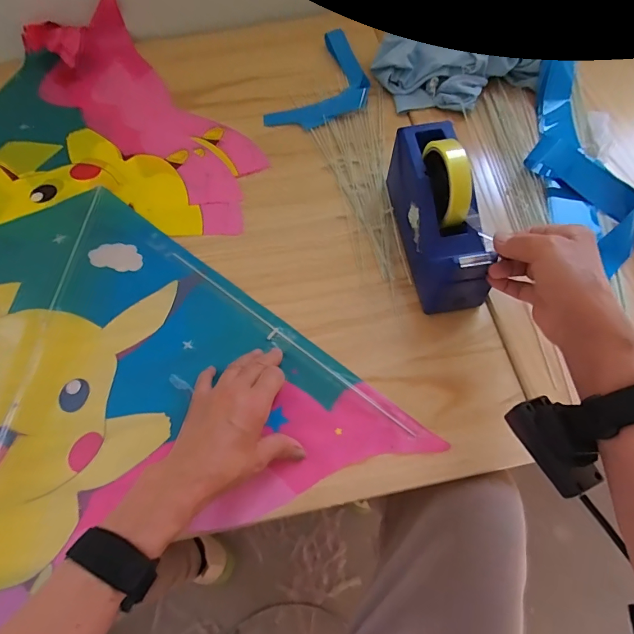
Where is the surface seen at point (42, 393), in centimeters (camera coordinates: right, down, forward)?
(-30.3, 8.5, 45.6)

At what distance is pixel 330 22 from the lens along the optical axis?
680 mm

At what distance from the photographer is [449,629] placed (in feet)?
1.153

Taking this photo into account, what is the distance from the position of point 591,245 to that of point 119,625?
0.959 metres

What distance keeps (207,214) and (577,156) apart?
48.8 centimetres

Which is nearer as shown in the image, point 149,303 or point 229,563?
point 149,303

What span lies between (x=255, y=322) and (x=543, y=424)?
305mm

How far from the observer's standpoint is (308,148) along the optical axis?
1.928 ft

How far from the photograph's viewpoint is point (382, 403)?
43.8 centimetres

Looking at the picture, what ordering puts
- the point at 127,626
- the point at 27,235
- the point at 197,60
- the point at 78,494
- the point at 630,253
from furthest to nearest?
the point at 127,626 → the point at 197,60 → the point at 27,235 → the point at 630,253 → the point at 78,494

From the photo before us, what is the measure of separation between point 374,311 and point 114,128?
0.483 m

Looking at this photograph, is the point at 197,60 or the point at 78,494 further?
the point at 197,60

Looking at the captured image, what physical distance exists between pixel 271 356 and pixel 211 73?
0.477 m

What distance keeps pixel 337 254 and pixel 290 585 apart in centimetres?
67.9

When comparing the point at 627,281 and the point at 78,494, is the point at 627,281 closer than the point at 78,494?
No

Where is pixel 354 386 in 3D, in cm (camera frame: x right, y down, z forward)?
(4.1, 7.5, 44.6)

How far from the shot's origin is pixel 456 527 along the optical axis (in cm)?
37.9

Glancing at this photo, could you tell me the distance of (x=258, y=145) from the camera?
0.591 metres

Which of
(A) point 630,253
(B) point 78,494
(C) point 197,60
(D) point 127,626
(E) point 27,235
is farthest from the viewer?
(D) point 127,626

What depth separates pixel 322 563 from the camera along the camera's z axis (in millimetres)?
818

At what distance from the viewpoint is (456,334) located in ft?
1.527

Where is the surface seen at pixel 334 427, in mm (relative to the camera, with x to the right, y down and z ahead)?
(18, 116, 434)

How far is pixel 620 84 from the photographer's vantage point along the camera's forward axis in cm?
61.9
